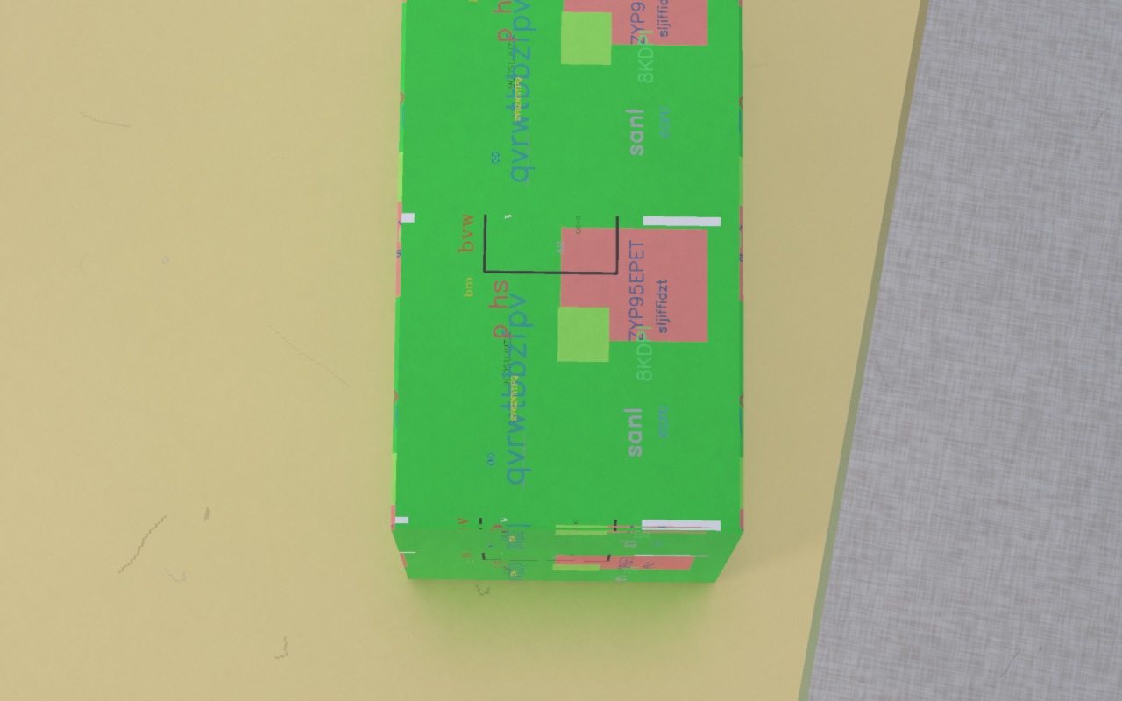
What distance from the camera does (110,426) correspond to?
1.938 feet

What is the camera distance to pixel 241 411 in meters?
0.592

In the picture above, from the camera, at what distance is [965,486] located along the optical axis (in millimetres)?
1412

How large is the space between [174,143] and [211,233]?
0.021m

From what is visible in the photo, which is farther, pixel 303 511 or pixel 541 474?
pixel 303 511

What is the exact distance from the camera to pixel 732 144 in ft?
1.709

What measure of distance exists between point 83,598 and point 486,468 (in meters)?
0.116

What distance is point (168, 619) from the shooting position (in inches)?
22.97

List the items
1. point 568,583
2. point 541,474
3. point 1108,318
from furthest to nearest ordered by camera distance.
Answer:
point 1108,318 > point 568,583 > point 541,474

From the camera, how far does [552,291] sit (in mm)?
515

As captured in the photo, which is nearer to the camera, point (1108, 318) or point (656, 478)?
point (656, 478)

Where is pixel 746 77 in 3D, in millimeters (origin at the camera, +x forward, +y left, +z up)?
(607, -39, 57)

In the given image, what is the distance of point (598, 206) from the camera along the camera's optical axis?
51.8 cm

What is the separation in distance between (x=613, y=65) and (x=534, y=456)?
73mm

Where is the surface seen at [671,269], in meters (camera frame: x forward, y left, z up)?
(0.516, -0.020, 0.014)

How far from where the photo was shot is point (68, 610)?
1.914 feet

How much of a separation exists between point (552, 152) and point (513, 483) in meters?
0.060

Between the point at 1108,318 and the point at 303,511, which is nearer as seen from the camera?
the point at 303,511

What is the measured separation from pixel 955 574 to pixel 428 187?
3.022 feet

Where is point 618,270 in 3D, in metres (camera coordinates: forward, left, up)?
(0.516, -0.010, 0.014)

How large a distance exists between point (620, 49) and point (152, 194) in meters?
0.124

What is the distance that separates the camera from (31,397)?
23.30 inches

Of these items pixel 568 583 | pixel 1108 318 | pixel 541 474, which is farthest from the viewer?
pixel 1108 318
